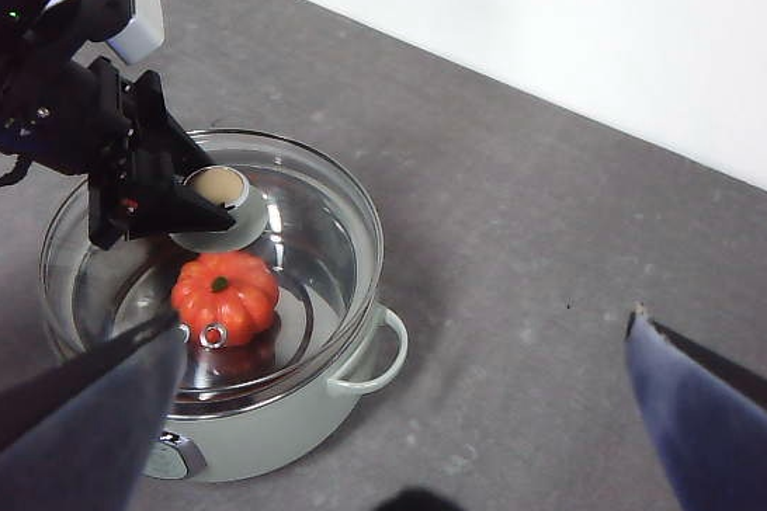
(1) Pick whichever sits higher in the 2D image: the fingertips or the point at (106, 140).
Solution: the point at (106, 140)
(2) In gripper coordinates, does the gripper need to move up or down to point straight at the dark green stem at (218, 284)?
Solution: down
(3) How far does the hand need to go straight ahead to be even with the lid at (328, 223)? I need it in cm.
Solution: 37.9 cm
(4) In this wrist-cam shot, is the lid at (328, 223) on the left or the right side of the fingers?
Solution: left
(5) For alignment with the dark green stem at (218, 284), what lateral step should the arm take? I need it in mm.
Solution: left by 141 mm
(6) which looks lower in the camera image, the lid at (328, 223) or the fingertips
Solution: the fingertips
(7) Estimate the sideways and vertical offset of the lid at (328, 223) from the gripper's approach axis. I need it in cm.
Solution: left by 6.6 cm, down by 13.6 cm
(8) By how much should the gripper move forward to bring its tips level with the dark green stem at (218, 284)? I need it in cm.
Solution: 30.7 cm
